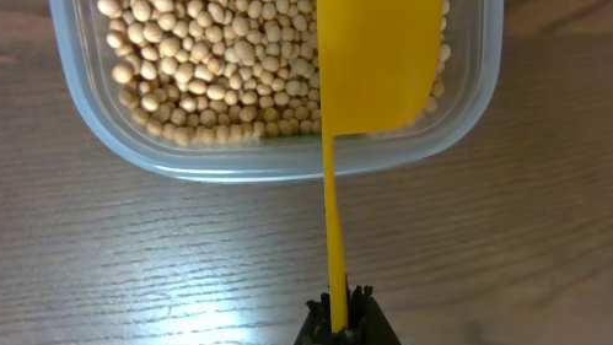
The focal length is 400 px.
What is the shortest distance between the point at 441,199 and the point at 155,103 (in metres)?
0.17

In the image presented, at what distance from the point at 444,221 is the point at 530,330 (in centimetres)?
10.9

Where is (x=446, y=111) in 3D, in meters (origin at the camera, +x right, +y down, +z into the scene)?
(0.059, -0.026, 0.166)

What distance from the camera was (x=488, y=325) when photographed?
10.18 inches

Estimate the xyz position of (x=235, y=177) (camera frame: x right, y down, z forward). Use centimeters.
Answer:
(-2.7, 0.2, 15.4)

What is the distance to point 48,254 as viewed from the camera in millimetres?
220

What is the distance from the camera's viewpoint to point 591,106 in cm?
24.0

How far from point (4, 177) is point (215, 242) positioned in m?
0.11

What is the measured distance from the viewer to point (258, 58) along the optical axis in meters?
0.18

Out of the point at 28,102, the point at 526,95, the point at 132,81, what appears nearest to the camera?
the point at 132,81

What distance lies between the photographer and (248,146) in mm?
169

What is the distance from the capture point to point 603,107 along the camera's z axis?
241 millimetres

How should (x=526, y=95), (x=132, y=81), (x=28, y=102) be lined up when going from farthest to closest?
1. (x=526, y=95)
2. (x=28, y=102)
3. (x=132, y=81)

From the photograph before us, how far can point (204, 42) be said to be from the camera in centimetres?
16.5

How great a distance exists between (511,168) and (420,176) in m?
0.06

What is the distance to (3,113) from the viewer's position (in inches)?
8.14

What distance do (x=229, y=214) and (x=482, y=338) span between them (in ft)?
0.62

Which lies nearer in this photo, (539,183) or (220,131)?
(220,131)

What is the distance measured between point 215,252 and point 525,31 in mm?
222

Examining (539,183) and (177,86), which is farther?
(539,183)

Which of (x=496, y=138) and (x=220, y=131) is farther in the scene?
(x=496, y=138)

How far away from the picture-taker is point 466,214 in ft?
0.80

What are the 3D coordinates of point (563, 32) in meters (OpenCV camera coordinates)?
(0.154, -0.084, 0.231)
